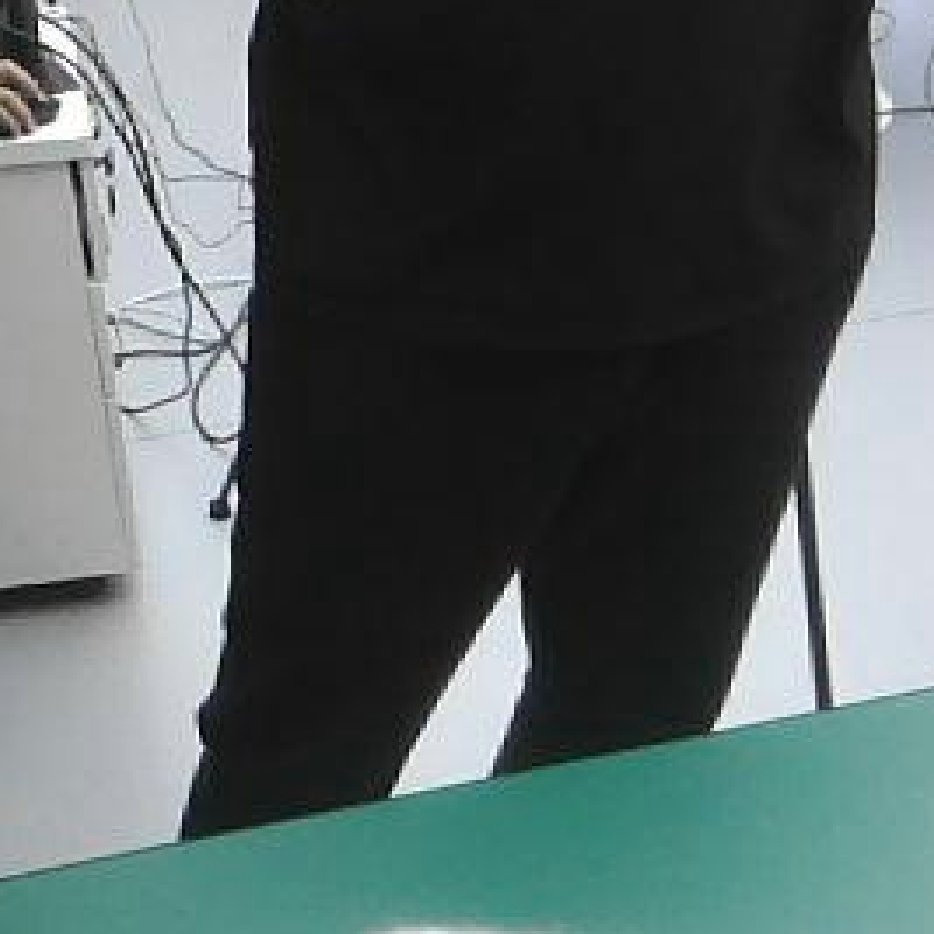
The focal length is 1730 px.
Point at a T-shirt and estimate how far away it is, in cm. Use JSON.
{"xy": [540, 138], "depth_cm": 83.1}
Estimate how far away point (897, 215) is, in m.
2.985
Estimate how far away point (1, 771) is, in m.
2.073
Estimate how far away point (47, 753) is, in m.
2.099
